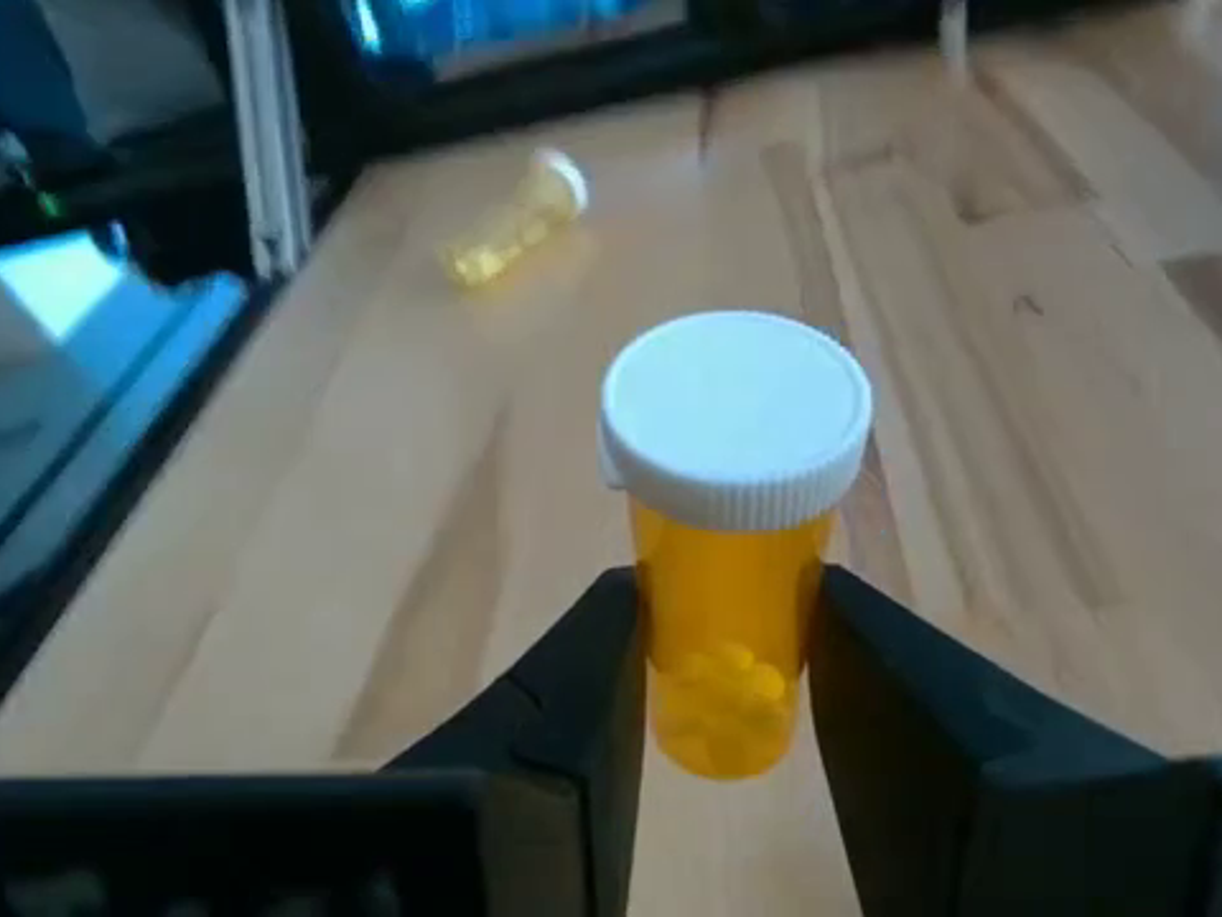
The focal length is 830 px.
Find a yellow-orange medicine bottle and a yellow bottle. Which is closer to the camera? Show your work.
Yellow-orange medicine bottle: at (734, 390), depth ≈ 8.4 cm
Yellow bottle: at (548, 202), depth ≈ 32.9 cm
Compare the depths: 8.4 < 32.9
Answer: yellow-orange medicine bottle
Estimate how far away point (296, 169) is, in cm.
38.5
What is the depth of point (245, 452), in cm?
26.9
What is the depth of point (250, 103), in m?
0.37
